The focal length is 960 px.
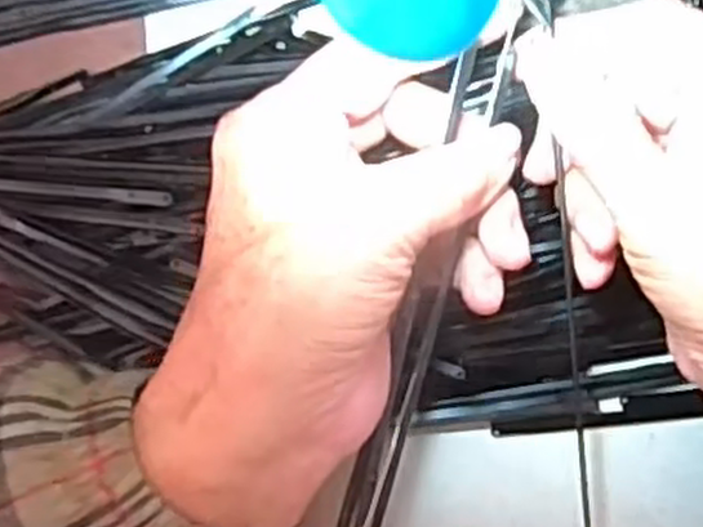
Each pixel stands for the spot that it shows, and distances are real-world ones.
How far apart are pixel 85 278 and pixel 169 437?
4.14 inches

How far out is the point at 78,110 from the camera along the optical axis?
0.340 metres

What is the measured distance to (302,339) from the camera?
226 millimetres

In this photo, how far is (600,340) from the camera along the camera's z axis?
12.50 inches

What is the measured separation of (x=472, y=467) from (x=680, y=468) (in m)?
0.070

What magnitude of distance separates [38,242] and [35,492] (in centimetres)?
11.8

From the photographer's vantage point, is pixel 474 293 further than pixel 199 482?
Yes

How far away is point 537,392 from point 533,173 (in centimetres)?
8.0

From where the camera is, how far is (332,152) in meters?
0.261

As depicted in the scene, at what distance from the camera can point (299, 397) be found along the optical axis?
231mm

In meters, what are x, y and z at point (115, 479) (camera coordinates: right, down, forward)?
(-0.055, 0.051, 0.230)

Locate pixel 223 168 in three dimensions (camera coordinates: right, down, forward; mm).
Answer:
(-33, -25, 256)

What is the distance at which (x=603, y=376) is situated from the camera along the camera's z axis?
318 mm

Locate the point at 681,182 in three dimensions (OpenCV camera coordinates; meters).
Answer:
(0.088, -0.022, 0.251)

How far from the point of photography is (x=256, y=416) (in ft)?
0.746

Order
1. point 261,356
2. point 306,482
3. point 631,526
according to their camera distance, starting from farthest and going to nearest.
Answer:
point 631,526 → point 306,482 → point 261,356

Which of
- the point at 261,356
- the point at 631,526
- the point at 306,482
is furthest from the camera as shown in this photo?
the point at 631,526

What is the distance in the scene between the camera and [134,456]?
231mm

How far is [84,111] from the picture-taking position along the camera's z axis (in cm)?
34.0

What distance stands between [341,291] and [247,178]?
4.4cm

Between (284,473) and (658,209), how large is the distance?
0.119 meters

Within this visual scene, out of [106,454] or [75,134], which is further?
[75,134]

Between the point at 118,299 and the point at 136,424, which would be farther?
the point at 118,299
